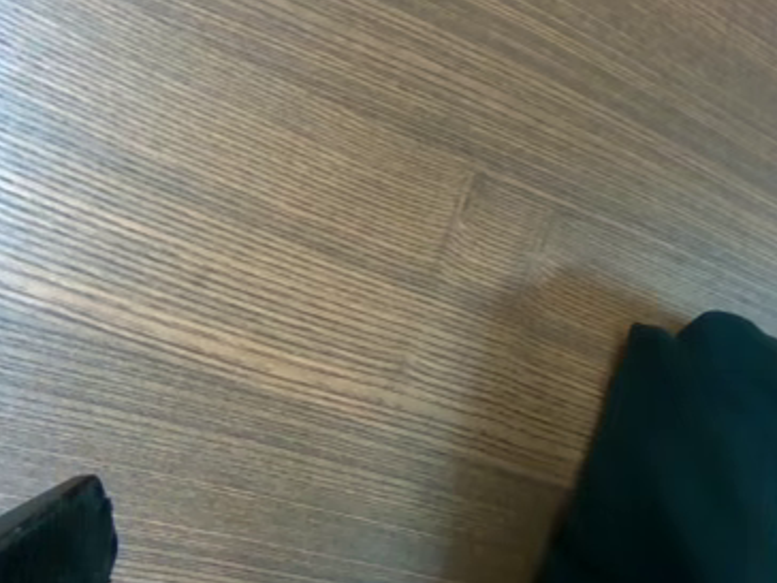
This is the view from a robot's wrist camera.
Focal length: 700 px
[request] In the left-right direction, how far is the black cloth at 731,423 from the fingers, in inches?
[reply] 3.9 inches right
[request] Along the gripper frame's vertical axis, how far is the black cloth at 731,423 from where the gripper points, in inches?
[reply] 3.4 inches down
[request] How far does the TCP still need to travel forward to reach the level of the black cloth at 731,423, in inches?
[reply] about 5.0 inches
